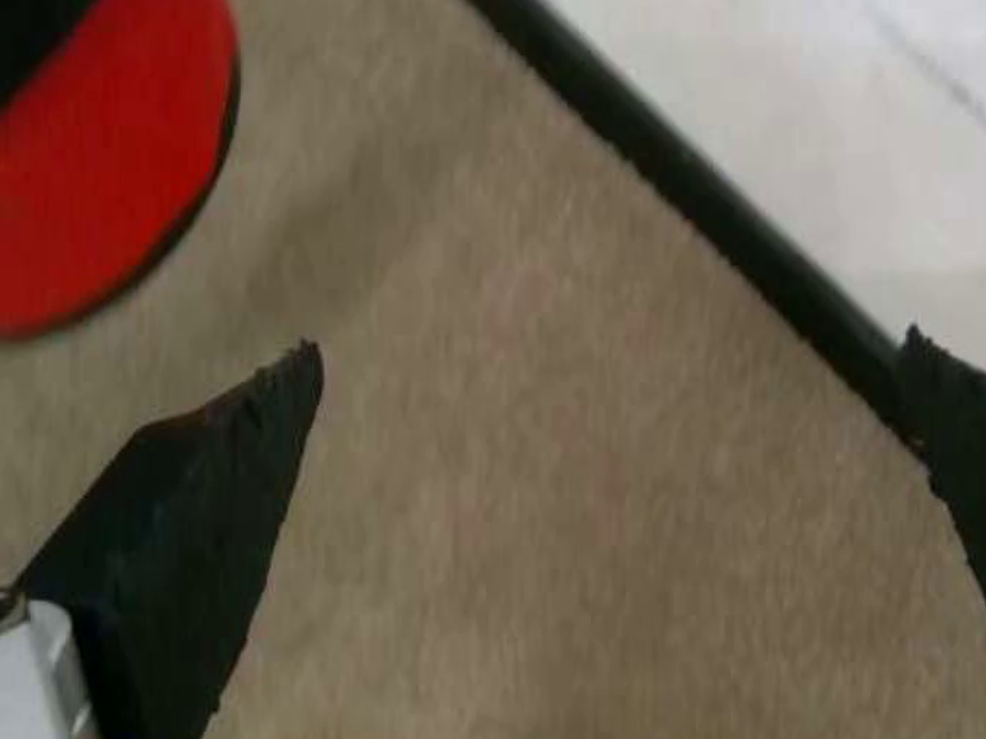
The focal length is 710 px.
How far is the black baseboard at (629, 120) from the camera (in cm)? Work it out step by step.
Real size ≈ 4.4 cm
Opposite edges: (609, 141), (648, 102)
Size in the image = √((648 − 609)² + (141 − 102)²) = 55 px
Distance = focal length × real size ÷ size in the image = 710 × 4.4 ÷ 55 = 56.8 cm
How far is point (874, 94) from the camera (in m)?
0.388
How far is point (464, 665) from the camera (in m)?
0.473
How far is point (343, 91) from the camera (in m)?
0.572
